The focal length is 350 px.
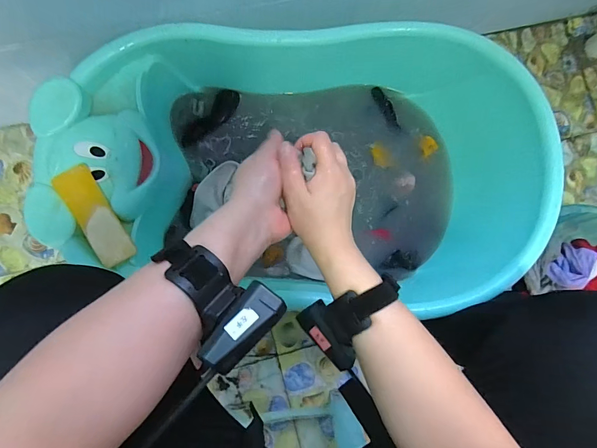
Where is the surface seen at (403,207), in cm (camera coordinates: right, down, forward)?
(20.7, -3.2, 68.3)

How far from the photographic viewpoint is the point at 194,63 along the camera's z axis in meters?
0.615

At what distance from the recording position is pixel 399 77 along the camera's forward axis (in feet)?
2.231

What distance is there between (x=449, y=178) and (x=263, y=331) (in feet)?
1.827

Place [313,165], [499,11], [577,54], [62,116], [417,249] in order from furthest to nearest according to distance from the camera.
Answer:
[577,54] > [499,11] > [417,249] > [62,116] > [313,165]

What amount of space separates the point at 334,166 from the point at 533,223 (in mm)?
397

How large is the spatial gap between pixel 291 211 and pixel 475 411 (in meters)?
0.215

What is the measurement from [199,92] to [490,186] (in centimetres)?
57.0

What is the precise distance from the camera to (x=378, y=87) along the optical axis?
2.278 feet

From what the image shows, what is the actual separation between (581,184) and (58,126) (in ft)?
3.480

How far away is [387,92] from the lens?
695mm

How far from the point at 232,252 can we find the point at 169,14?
49.5 cm

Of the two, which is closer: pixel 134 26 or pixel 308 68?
pixel 134 26

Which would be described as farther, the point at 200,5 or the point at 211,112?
the point at 211,112

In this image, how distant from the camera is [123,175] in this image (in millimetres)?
518

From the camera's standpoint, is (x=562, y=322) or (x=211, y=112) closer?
(x=562, y=322)

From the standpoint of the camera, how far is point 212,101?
0.675m

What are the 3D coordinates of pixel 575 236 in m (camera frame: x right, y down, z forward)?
(0.610, 0.029, 0.765)

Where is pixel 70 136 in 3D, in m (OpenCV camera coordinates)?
(-0.344, -0.131, 0.523)

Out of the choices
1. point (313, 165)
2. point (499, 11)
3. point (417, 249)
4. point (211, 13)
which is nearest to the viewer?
point (313, 165)

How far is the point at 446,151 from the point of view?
684 millimetres

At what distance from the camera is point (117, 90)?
1.846ft

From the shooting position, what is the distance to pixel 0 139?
69.0 cm
